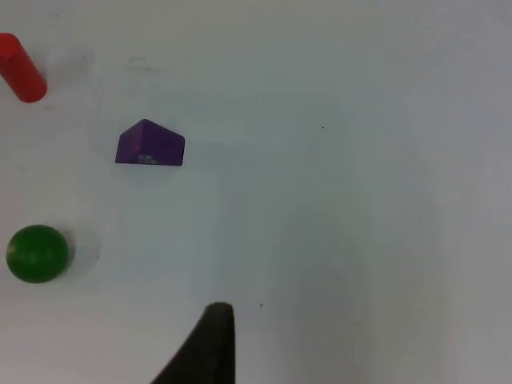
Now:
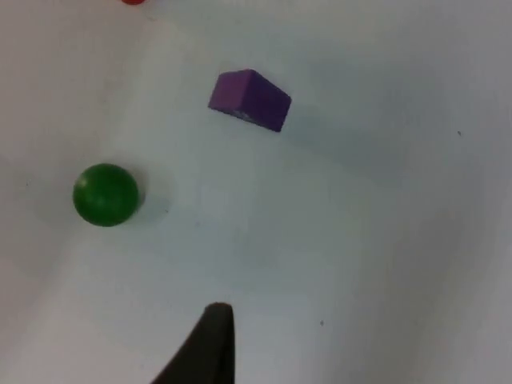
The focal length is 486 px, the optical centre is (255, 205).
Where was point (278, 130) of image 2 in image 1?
[180, 164]
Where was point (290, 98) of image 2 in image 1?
[183, 137]
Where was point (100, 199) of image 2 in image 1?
[32, 254]
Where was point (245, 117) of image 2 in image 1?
[148, 158]
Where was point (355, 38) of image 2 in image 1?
[223, 83]
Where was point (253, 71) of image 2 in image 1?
[145, 120]
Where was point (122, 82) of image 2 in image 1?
[34, 163]
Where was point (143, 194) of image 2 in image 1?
[73, 248]
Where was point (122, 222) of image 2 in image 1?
[58, 275]
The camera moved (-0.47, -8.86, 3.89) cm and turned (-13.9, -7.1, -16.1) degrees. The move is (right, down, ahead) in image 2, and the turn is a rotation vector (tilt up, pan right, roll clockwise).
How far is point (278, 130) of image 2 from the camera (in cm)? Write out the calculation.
Match in image 1: (180, 164)
Lens distortion: small
Corrected for the turn = (180, 164) rotated by (13.9, 7.1, 16.1) degrees = (270, 31)
Disparity in y = 31 - 130 = -99 px
Pixels from centre = 31 - 205 = -174 px
Depth = (focal length * move down - pixels from centre * move ahead) / disparity = (486 * (-8.86) - (-174) * 3.89) / (-99) = (-4305.96 - (-676.86)) / (-99) = -3629.1 / (-99) = 36.7 cm
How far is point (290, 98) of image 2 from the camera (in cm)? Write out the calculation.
Match in image 1: (183, 137)
Lens distortion: small
Corrected for the turn = (183, 137) rotated by (13.9, 7.1, 16.1) degrees = (281, 2)
Disparity in y = 2 - 98 = -96 px
Pixels from centre = 2 - 205 = -203 px
Depth = (focal length * move down - pixels from centre * move ahead) / disparity = (486 * (-8.86) - (-203) * 3.89) / (-96) = (-4305.96 - (-789.67)) / (-96) = -3516.29 / (-96) = 36.6 cm
